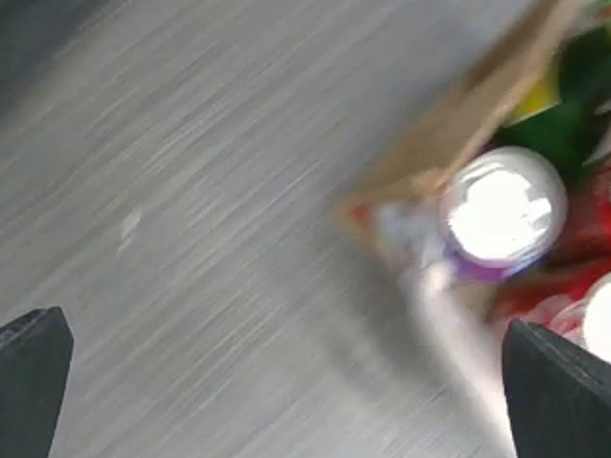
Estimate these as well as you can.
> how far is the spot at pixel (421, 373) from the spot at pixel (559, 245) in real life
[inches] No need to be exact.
It comes to 5 in.
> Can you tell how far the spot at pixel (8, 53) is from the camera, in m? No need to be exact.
It's about 0.37 m away.
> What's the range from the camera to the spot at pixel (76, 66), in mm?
It's 480 mm away.
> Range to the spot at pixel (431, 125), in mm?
I'd say 424 mm.
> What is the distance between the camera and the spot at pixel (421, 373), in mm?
Approximately 463 mm.
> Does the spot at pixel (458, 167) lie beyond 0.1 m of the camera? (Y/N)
Y
